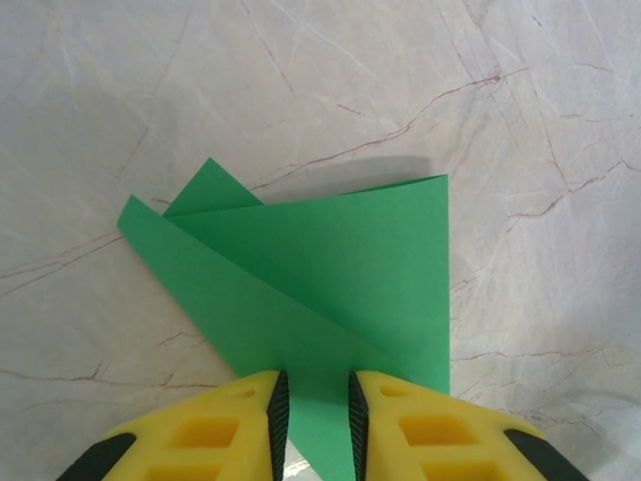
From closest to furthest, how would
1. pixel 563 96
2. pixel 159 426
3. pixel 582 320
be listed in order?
pixel 159 426
pixel 563 96
pixel 582 320

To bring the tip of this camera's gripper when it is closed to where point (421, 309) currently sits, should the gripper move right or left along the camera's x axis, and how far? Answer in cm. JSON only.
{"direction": "right", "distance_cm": 3.0}

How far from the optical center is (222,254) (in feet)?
0.28

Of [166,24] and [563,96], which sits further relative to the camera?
[563,96]

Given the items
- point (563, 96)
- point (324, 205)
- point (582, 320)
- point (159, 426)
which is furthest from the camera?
point (582, 320)

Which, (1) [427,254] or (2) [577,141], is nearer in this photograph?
(1) [427,254]

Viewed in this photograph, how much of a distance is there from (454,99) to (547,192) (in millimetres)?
57

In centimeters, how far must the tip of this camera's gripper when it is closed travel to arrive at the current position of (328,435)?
2.6

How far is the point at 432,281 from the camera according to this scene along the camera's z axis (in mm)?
114

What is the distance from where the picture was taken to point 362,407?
0.08 metres

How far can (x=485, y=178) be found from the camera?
4.81 inches

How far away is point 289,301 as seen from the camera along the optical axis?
9.2 centimetres

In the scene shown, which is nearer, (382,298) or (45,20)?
(45,20)

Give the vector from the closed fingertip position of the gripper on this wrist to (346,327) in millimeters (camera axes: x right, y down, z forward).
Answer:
(7, -13, 9)

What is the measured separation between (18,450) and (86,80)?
72mm

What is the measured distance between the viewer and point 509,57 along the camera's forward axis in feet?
0.38

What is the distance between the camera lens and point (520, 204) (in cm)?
13.3

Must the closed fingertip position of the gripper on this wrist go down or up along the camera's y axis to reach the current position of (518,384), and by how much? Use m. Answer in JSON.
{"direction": "down", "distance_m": 0.021}

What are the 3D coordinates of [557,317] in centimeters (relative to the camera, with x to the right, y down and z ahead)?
(9.9, 3.1, 15.9)

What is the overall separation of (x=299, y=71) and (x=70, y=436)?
92mm

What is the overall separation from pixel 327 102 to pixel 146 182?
0.04 m

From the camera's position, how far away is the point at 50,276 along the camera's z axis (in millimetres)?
73

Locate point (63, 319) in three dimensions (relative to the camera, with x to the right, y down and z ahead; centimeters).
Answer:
(-4.9, 1.5, 7.6)

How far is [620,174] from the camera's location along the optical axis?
15.9 cm

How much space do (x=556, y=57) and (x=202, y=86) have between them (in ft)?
0.38

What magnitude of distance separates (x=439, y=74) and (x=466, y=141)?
0.84 inches

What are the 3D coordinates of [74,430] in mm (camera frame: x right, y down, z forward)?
(-50, 39, 81)
